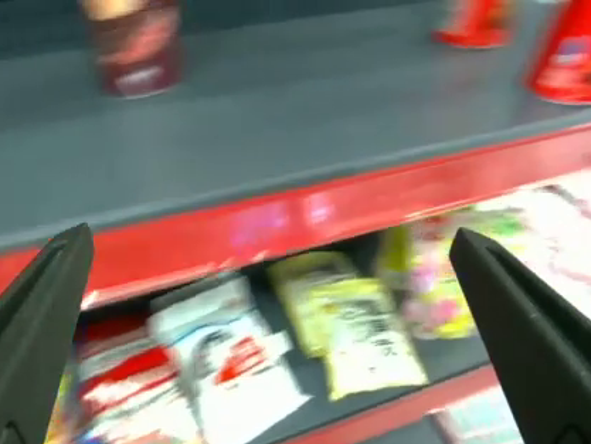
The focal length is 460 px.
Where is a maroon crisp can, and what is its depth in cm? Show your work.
Location: (132, 23)
Endpoints: (97, 48), (179, 48)
Size in pixels = 179 - 97 = 82 px
Physical size ≈ 6.7 cm
Depth = focal length * physical size / size in pixels = 460 * 6.7 / 82 = 37.6 cm
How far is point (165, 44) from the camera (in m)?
0.373
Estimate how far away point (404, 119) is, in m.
0.355
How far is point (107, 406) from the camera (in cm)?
59.5
